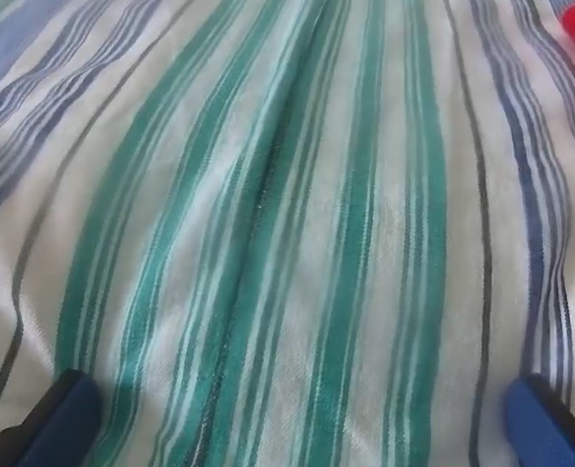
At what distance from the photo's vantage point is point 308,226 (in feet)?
0.369

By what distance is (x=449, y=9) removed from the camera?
210 mm

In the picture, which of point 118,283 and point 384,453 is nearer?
point 384,453

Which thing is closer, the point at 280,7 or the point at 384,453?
the point at 384,453

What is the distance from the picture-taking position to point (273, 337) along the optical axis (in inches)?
3.66

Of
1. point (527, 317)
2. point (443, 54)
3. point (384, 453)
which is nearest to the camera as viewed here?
point (384, 453)

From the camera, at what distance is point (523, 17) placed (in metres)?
0.216

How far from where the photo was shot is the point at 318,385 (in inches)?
3.42

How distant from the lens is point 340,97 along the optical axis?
14.9 cm

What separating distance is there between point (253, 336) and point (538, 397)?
0.187 feet

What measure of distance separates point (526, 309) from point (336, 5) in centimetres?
16.1

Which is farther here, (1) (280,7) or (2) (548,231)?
(1) (280,7)

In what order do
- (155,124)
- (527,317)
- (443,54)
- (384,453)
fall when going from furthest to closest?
(443,54), (155,124), (527,317), (384,453)

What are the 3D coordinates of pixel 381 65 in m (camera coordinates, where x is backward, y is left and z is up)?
(-0.165, -0.034, 0.061)

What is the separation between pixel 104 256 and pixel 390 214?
0.069 meters

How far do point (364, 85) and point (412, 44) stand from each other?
44 mm

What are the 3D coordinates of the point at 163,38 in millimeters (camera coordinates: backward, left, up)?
(-175, 49, 77)

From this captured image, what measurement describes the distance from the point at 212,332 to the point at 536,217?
0.298 ft

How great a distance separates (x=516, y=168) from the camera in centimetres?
13.2

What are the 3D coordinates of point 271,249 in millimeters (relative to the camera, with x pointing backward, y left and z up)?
(-108, 4, -3)

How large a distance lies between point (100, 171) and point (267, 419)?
80 millimetres

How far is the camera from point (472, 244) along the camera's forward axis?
0.112 metres

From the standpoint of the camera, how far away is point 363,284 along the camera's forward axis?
10.3cm
